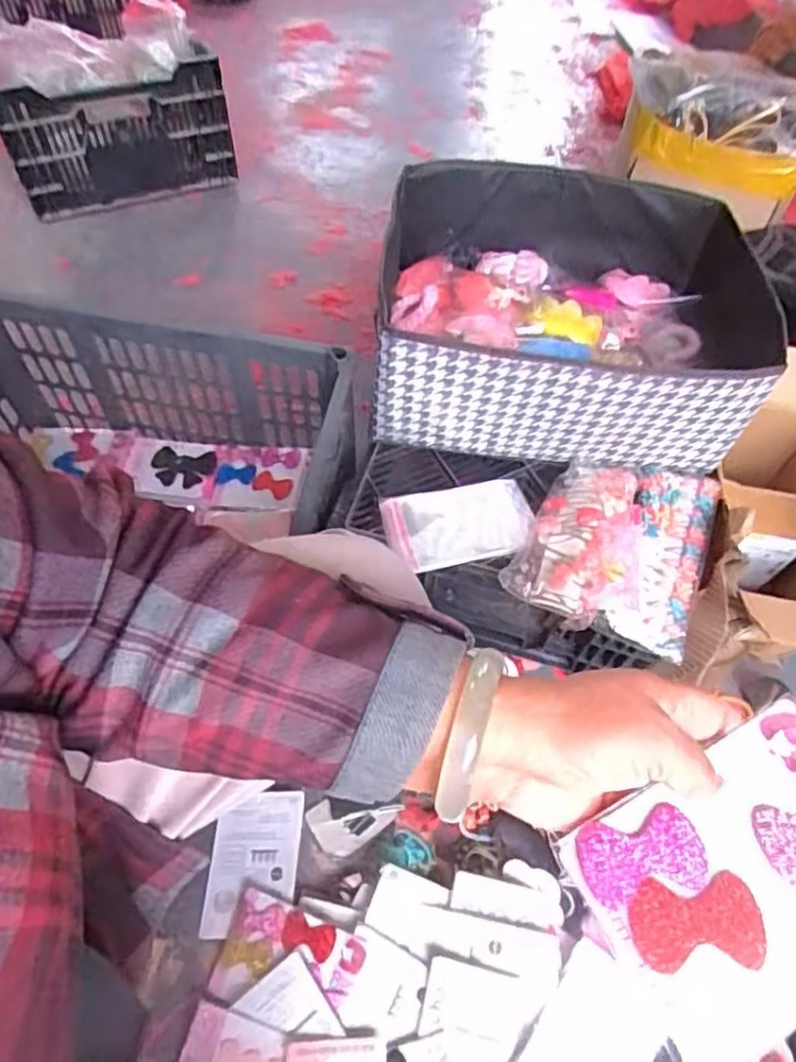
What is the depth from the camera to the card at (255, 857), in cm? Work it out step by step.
Edge pixels: (245, 802), (223, 940)
Actual size parallel to the image plane ≈ 14.7 cm
Apparent size = √((245 − 223)² + (940 − 802)²) = 140 px
Focal length ≈ 660 px
Depth = focal length × actual size / apparent size = 660 × 14.7 / 140 = 69.3 cm
